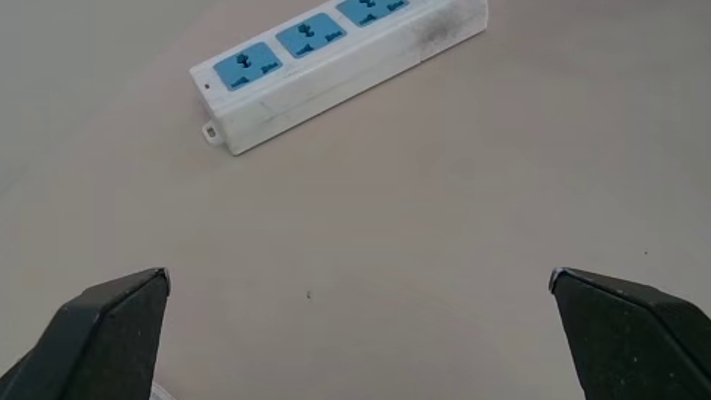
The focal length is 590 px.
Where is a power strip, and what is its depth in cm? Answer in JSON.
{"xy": [292, 73], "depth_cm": 31.8}
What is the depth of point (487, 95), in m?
0.315
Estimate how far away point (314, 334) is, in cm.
25.1
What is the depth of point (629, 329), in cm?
7.9
